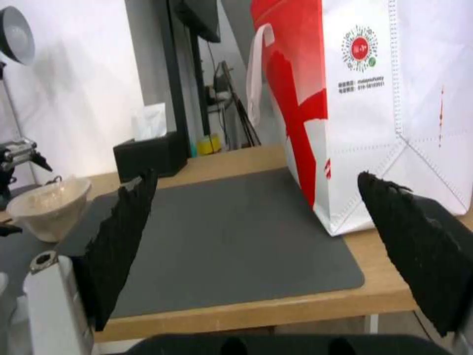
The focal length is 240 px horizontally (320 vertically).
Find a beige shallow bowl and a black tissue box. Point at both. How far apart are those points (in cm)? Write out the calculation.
Beige shallow bowl: pixel (54, 198), depth ≈ 58.6 cm
Black tissue box: pixel (163, 154), depth ≈ 75.5 cm
Gap across the image ≈ 23.7 cm
Depth gap = 75.5 - 58.6 = 16.9 cm
Distance = √(gap across the image² + depth gap²) = √(23.7² + 16.9²) = 29.1 cm
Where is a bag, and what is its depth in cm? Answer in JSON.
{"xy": [370, 77], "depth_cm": 31.4}
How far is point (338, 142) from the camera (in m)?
0.33
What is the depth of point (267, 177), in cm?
61.3
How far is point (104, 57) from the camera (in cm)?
88.4
